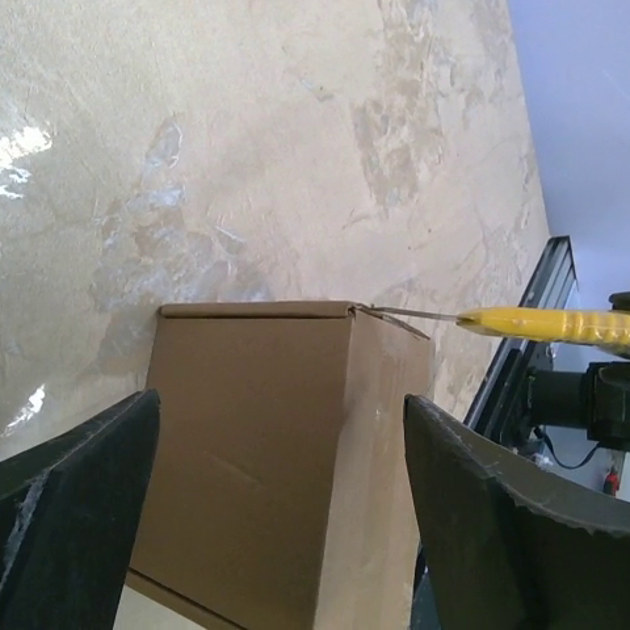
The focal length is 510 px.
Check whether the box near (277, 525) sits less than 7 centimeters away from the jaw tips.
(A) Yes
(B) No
A

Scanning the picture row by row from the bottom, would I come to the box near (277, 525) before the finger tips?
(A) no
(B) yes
B

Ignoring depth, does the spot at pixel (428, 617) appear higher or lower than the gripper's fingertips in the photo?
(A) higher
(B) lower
B

